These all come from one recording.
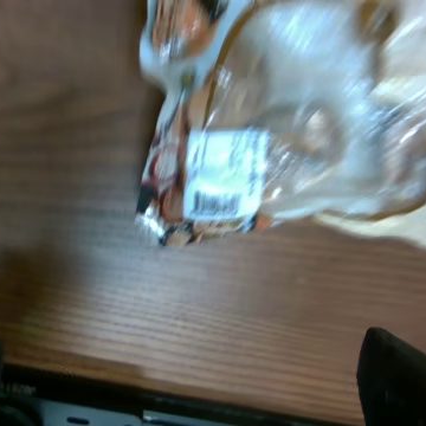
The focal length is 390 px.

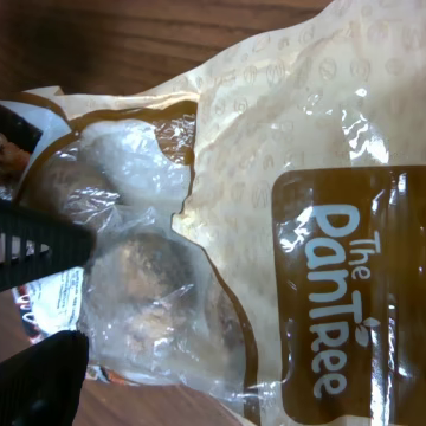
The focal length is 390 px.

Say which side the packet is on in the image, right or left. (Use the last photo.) Right.
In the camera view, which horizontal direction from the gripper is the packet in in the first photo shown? Right.
